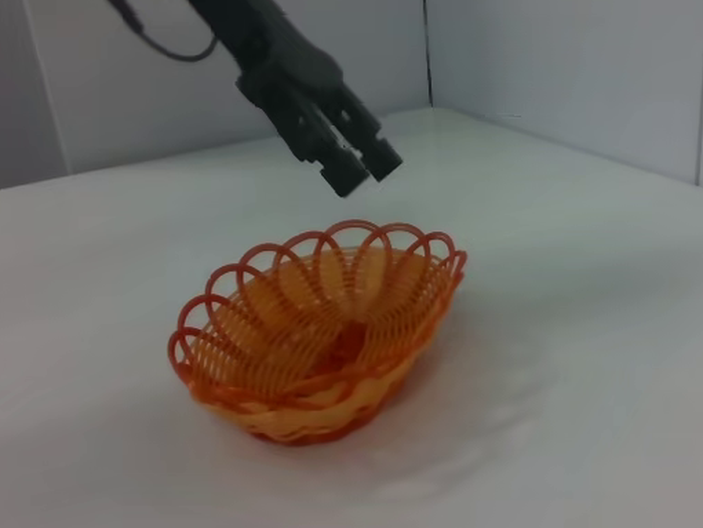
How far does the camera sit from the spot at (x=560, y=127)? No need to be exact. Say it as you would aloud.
Seventy-three centimetres.

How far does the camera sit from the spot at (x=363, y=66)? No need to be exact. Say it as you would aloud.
Eighty-nine centimetres.

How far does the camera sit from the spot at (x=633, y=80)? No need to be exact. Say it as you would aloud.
Sixty-three centimetres.

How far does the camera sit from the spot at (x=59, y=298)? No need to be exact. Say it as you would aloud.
Fifty-two centimetres.

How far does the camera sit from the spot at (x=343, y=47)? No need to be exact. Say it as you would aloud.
Eighty-seven centimetres.

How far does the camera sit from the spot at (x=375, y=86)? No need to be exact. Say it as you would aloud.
Ninety centimetres.

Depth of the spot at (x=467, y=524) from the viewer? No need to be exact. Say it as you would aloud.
Twenty-nine centimetres.

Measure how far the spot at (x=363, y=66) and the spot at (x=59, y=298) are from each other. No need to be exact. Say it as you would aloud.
Forty-seven centimetres.

